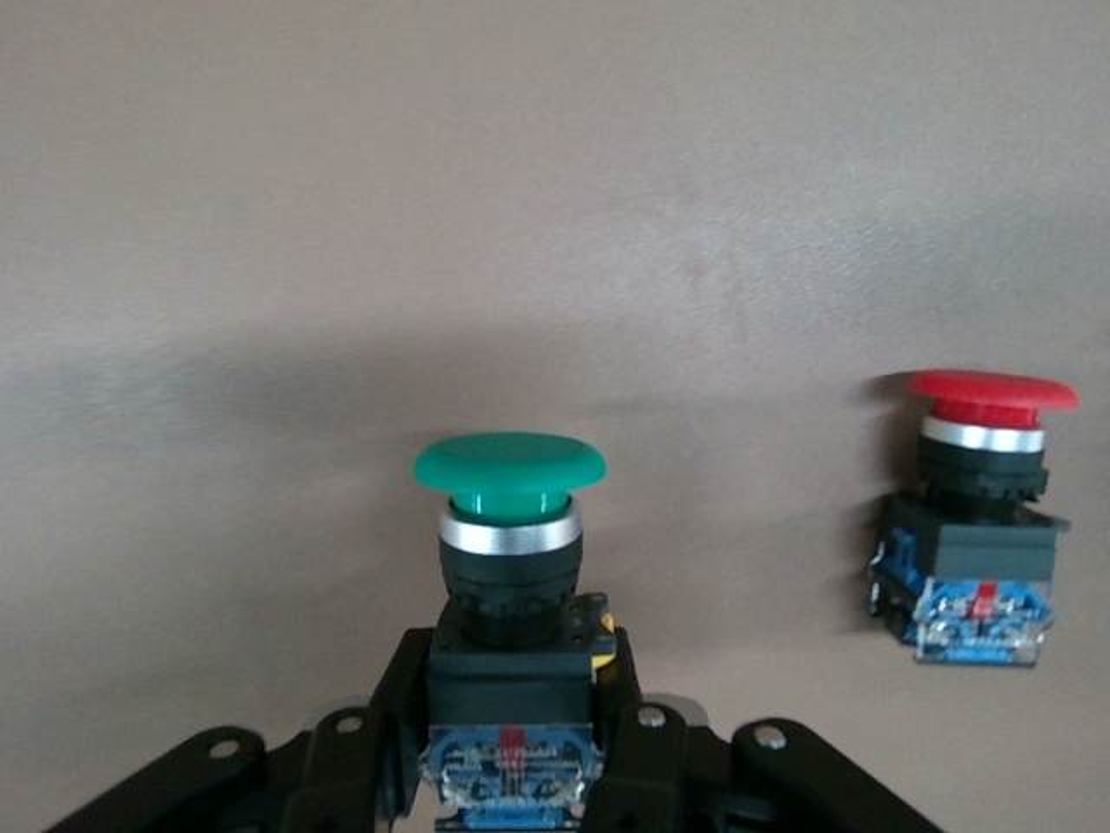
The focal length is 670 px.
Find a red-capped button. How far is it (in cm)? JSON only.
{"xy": [973, 398], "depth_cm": 16.8}
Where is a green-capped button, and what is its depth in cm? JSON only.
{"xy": [510, 478], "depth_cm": 12.6}
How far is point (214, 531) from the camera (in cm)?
19.6
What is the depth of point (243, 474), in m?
0.194
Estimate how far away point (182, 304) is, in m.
0.187
